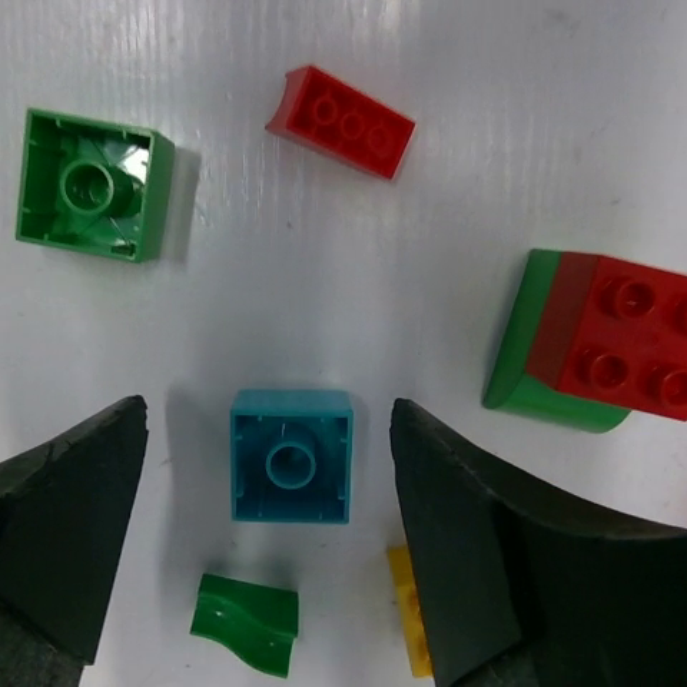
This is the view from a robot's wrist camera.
Operator: Which way should the wrist shift in the image, left or right, to go from hovering above the small blue brick at <289, 435> to hovering above the green brick at <95, 178>?
Robot: left
Operator: Which side of the small blue brick at <289, 435>, left or right in the camera view, faces away from the green brick at <95, 178>?
Robot: right
